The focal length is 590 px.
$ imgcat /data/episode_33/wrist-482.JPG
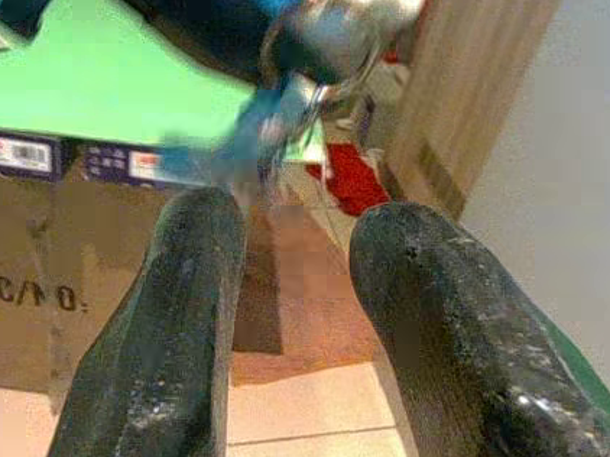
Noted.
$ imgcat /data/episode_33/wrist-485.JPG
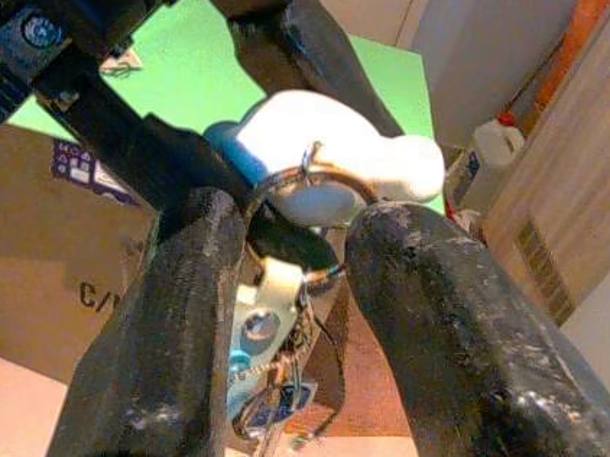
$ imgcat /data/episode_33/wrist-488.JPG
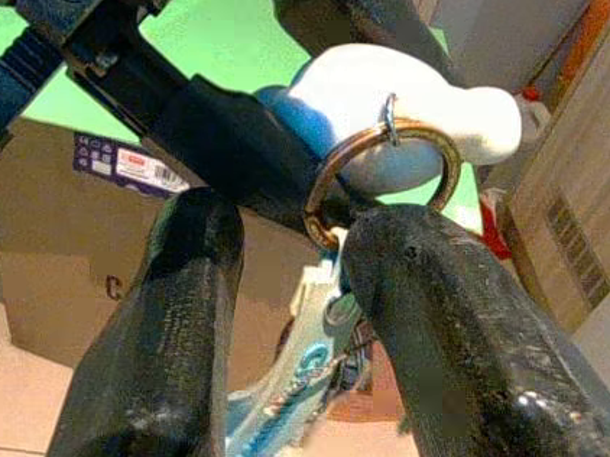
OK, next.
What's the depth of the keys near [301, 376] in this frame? 11.2 centimetres
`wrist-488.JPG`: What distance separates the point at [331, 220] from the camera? 10.6 centimetres
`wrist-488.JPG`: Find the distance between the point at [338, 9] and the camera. 12.5 centimetres
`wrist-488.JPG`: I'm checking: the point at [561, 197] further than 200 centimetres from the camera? no
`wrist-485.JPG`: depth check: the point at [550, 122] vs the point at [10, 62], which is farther the point at [550, 122]
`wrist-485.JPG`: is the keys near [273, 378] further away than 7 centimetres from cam yes
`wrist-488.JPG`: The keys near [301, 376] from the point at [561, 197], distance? 112.6 centimetres
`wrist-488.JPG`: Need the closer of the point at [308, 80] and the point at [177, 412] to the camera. the point at [177, 412]
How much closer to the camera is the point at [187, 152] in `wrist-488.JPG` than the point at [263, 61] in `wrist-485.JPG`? 3.8 centimetres
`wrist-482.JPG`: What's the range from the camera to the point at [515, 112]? 74.6 centimetres
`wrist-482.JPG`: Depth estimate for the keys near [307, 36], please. 13.8 centimetres
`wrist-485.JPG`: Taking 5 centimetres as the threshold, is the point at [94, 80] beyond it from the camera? yes
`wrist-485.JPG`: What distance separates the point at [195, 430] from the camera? 5.8 centimetres
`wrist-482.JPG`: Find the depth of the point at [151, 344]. 6.2 centimetres
